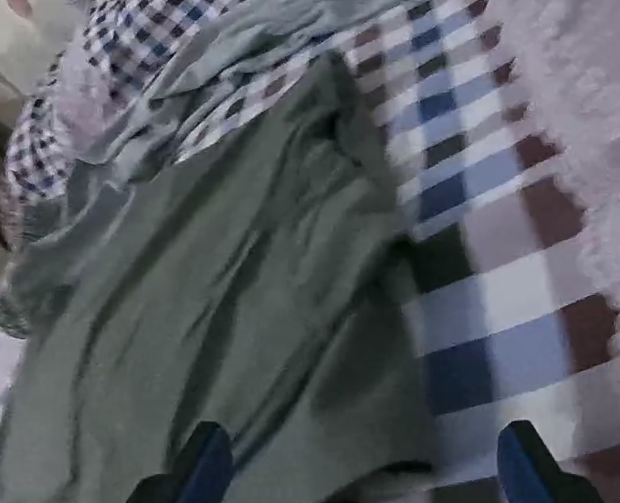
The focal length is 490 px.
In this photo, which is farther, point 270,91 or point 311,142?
point 270,91

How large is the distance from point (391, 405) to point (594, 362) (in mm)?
67

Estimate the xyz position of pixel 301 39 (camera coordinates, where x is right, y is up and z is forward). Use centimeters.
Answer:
(-1.2, 21.0, 44.9)

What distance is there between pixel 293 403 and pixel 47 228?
0.585 metres

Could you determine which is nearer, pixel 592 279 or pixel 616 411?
pixel 616 411

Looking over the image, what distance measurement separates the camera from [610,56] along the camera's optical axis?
197 millimetres

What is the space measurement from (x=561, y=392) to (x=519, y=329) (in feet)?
0.085

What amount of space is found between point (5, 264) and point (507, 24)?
5.551ft

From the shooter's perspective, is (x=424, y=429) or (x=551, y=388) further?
(x=424, y=429)

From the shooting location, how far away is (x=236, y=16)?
0.574 m

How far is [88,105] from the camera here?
3.026 feet

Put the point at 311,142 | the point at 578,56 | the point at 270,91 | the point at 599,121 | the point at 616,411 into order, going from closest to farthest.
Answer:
the point at 616,411 < the point at 599,121 < the point at 578,56 < the point at 311,142 < the point at 270,91

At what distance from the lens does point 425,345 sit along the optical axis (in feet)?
0.542

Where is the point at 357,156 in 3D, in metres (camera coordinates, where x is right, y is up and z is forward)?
(0.026, 0.054, 0.273)

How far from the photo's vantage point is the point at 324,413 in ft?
0.520

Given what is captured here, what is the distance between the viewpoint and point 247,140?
0.357 m

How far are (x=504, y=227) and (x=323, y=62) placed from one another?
9.11 inches

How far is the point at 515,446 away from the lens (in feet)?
0.310

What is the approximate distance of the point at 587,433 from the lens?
111 millimetres

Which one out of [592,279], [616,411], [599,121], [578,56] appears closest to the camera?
[616,411]

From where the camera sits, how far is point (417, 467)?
0.464ft

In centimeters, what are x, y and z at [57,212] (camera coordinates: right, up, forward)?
(-36.8, 6.4, 63.9)

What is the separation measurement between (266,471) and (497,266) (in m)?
0.112
